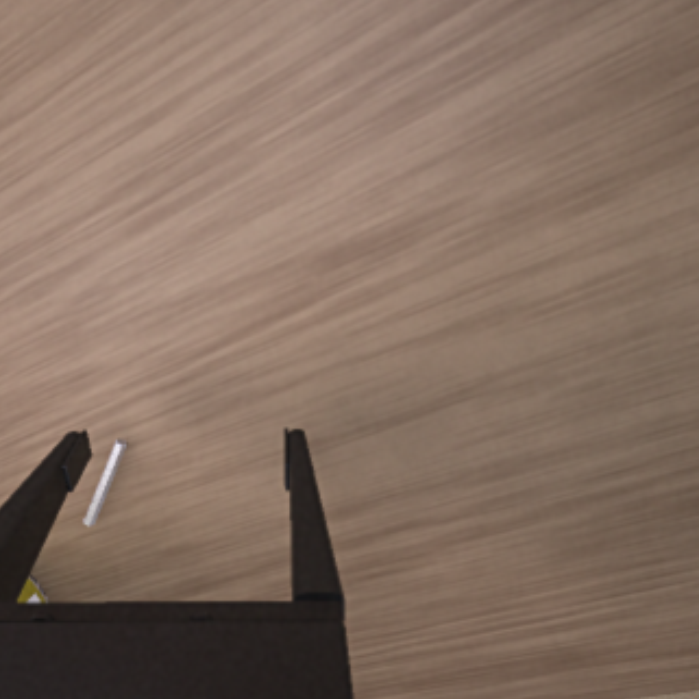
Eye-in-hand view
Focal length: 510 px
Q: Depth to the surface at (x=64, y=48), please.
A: about 16.1 centimetres
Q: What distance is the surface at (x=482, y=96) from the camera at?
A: about 16.0 centimetres
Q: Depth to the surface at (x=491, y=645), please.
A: about 22.0 centimetres
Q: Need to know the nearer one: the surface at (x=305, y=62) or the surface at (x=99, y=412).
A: the surface at (x=305, y=62)
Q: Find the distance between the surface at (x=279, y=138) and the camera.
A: about 16.6 centimetres
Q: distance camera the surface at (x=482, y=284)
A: about 17.7 centimetres
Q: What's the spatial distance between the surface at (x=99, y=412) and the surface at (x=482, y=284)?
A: about 15.9 centimetres
